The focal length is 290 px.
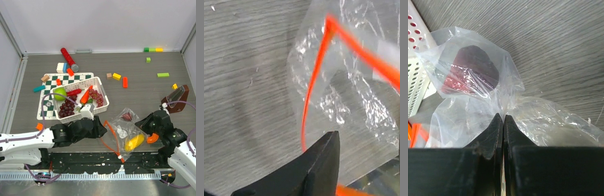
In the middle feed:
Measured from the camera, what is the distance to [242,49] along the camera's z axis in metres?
0.230

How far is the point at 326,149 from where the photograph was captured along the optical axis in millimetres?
121

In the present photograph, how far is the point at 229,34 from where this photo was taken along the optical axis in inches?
8.91

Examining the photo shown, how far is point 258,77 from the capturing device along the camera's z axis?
23.5cm

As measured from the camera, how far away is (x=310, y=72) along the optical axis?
251 millimetres

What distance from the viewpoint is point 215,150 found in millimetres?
227

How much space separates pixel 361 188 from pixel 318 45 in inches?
5.52

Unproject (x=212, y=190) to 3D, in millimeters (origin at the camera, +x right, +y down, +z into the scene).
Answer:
(-62, 66, 227)

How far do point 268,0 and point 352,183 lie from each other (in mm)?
174

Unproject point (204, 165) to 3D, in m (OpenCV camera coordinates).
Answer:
(-0.066, 0.047, 0.224)

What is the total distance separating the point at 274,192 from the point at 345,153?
0.637 feet

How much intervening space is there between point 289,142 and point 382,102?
0.322 ft

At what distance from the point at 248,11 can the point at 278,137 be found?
0.097 metres

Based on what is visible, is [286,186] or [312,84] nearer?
[286,186]

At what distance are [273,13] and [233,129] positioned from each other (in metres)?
0.093

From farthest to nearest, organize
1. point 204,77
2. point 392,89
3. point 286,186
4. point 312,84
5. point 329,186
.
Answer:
point 392,89 → point 312,84 → point 204,77 → point 329,186 → point 286,186

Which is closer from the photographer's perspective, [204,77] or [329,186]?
[329,186]

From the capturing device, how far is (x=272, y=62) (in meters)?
0.238

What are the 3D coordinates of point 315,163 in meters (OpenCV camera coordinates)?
(0.005, 0.023, 0.104)

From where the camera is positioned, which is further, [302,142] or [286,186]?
[302,142]

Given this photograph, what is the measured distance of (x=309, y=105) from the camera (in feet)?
0.822

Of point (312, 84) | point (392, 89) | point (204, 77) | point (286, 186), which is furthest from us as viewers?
point (392, 89)

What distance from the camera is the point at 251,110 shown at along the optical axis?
0.234 meters
